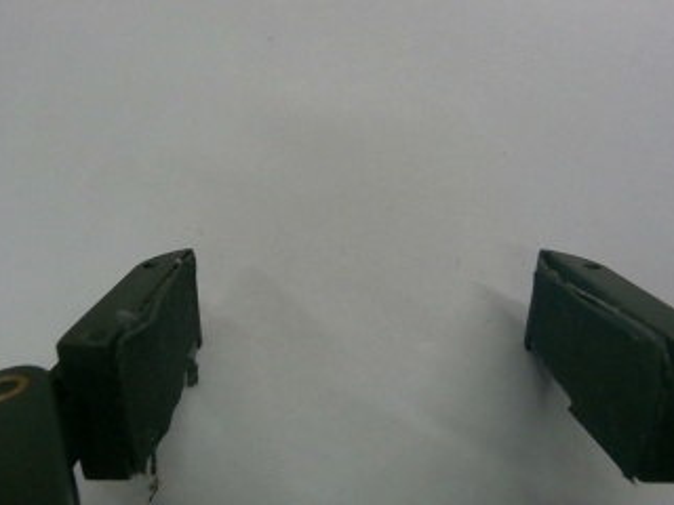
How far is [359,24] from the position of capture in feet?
0.559

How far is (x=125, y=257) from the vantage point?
122 mm

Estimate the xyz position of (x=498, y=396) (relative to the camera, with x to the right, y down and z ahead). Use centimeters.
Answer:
(3.8, 3.4, 10.8)

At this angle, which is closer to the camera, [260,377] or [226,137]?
[260,377]

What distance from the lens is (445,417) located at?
105mm

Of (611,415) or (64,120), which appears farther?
(64,120)

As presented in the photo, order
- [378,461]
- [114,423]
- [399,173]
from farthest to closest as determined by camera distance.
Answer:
[399,173], [378,461], [114,423]

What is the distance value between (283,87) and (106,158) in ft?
0.200

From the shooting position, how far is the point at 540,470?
10.1 centimetres

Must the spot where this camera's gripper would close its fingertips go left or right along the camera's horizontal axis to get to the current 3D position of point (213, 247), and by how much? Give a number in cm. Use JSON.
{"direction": "left", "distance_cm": 4.0}

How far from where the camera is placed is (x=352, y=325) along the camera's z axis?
0.116 meters

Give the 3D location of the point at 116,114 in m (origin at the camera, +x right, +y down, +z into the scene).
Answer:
(-0.070, -0.044, 0.144)

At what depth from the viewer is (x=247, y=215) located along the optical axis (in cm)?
12.8

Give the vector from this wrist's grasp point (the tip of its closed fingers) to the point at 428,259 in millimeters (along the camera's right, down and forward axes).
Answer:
(19, -4, 12)

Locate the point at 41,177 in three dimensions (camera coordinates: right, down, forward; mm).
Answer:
(-86, -22, 131)

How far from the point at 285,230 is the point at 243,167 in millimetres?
25

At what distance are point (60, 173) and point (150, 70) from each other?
0.048 meters

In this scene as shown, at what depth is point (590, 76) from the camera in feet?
0.533

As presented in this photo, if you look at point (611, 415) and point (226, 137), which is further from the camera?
point (226, 137)

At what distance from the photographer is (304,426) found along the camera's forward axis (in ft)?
0.337

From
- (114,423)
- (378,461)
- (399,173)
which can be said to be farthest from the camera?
(399,173)

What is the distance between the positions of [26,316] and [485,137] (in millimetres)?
139

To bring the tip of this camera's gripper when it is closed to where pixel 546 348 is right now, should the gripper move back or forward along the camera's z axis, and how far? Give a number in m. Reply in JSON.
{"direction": "back", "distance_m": 0.023}

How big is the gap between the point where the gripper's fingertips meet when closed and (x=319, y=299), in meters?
0.014

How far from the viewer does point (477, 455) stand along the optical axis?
4.01 inches

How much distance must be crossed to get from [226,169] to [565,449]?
0.114 meters

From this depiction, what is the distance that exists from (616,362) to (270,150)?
4.13 inches
